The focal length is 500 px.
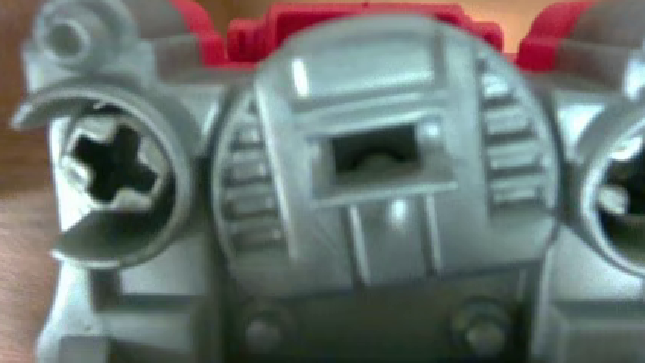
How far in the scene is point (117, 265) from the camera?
0.208 ft

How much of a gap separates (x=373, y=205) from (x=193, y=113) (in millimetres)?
26

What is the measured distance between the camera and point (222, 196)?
65 millimetres

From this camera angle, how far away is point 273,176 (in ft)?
0.21

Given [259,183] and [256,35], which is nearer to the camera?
[259,183]

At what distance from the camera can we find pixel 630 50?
6.2 cm

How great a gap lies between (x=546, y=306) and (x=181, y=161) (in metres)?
0.05

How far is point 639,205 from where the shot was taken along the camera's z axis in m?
0.07

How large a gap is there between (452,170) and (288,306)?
0.098 feet

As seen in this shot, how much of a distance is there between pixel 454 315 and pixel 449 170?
0.073ft

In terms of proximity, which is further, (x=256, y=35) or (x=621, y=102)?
(x=256, y=35)

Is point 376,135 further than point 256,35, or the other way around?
point 256,35

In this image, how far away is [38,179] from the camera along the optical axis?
0.20 metres

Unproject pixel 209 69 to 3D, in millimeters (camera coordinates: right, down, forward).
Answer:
(-17, -17, 72)

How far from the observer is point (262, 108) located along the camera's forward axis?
0.06 meters

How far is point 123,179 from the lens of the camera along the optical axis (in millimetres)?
68

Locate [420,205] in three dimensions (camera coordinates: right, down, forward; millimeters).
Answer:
(12, 3, 63)

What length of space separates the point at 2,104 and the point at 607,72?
215mm

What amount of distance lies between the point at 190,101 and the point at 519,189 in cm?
4.4

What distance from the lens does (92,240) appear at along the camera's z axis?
0.215 ft

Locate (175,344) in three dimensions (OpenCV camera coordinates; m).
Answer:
(-0.020, 0.022, 0.068)
